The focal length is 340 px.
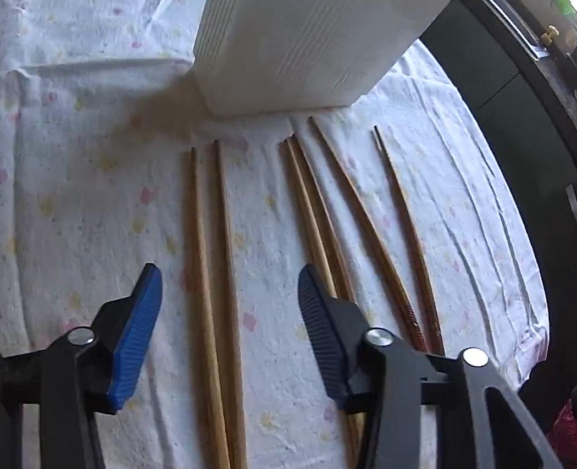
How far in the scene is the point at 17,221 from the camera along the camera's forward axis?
12.8cm

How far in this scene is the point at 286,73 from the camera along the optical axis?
0.582ft

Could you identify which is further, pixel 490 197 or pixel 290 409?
pixel 490 197

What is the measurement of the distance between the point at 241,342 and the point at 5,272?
0.123 metres

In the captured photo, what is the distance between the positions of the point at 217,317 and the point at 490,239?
0.894 feet

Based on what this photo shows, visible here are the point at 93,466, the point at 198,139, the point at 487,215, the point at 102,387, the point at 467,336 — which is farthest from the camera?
the point at 487,215

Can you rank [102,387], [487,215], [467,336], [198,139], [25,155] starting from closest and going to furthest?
[102,387], [25,155], [198,139], [467,336], [487,215]

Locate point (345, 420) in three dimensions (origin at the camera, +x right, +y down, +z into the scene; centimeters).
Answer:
(3.7, 10.8, 17.3)

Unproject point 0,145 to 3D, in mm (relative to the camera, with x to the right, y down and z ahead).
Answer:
(-157, -45, 132)

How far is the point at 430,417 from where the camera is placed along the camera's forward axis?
199mm

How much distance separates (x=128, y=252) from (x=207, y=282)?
42 millimetres

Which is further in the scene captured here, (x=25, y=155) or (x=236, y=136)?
(x=236, y=136)

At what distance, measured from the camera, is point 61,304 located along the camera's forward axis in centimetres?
12.9

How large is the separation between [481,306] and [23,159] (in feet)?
1.144

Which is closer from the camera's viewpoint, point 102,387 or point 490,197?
point 102,387

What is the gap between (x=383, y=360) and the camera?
0.074 meters

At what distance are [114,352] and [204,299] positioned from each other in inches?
3.61

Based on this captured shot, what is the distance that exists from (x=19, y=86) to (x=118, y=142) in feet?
0.271

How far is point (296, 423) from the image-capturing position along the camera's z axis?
0.161 meters

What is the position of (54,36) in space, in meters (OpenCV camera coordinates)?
(-0.161, -0.137, 0.165)

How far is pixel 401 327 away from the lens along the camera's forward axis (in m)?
0.210

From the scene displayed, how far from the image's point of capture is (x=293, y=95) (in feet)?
0.669

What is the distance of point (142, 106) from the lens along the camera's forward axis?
0.179 metres
